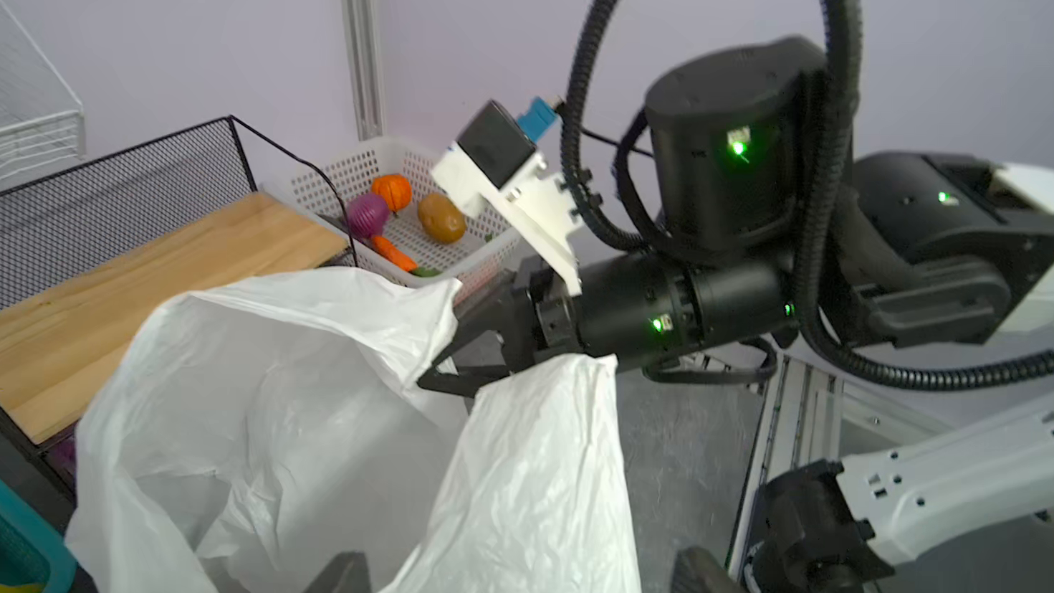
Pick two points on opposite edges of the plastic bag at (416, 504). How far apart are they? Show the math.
Real size ≈ 20.7 cm
Edge pixels: (78, 501), (628, 507)
Size in pixels = √((628 − 78)² + (507 − 501)²) = 550 px
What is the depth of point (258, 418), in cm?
30.6
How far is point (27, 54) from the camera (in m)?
0.366
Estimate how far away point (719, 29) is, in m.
0.537
